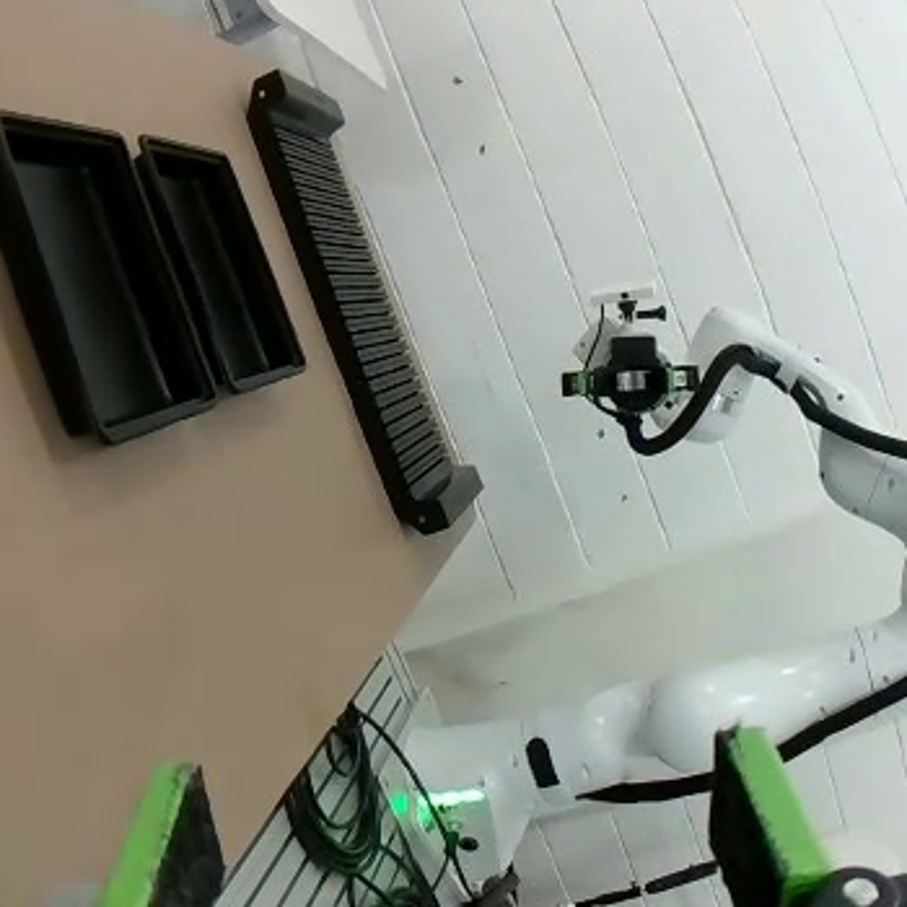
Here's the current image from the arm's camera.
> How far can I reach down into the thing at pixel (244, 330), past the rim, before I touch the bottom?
2.6 centimetres
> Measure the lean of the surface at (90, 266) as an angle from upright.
90°
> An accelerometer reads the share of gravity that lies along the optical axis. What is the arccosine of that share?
76°
